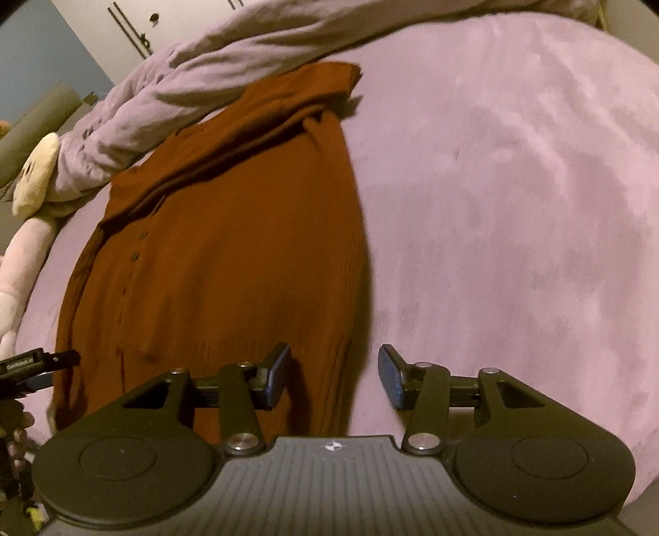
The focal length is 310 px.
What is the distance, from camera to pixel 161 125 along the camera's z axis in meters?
0.509

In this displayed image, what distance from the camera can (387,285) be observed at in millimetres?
167

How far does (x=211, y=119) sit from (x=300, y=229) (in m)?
0.391

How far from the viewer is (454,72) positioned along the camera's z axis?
25.4 cm

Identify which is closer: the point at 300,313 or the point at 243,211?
the point at 300,313

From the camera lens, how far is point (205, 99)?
1.563 ft

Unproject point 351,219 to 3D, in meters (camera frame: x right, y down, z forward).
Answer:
(0.010, -0.034, 0.177)

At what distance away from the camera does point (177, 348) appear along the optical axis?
18.3 cm

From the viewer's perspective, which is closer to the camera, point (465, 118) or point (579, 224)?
point (579, 224)

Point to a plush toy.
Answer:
(33, 182)

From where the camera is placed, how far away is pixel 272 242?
7.83 inches

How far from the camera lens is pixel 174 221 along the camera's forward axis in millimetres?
271

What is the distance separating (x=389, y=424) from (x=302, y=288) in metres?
0.089

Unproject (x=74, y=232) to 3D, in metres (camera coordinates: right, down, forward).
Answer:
(-0.634, -0.111, 0.548)

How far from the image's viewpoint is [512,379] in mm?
79

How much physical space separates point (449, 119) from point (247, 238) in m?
0.180

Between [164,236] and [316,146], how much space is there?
16.5cm

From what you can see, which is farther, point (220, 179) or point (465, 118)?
point (220, 179)
